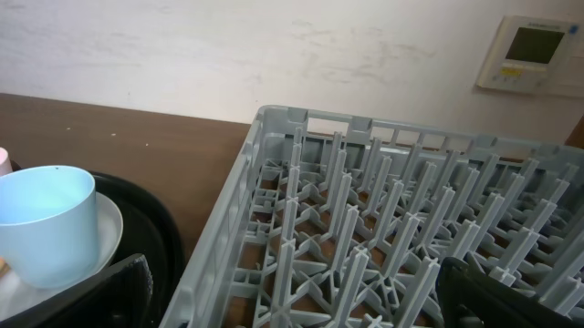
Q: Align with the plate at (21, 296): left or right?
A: left
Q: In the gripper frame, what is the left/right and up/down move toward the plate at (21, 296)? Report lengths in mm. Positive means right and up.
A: (-221, -130)
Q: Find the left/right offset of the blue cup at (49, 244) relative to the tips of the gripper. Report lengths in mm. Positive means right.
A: -174
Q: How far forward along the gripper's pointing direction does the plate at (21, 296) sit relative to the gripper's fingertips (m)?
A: 0.101
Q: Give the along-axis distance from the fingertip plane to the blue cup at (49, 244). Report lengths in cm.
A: 9.6
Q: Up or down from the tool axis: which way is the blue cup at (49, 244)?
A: down
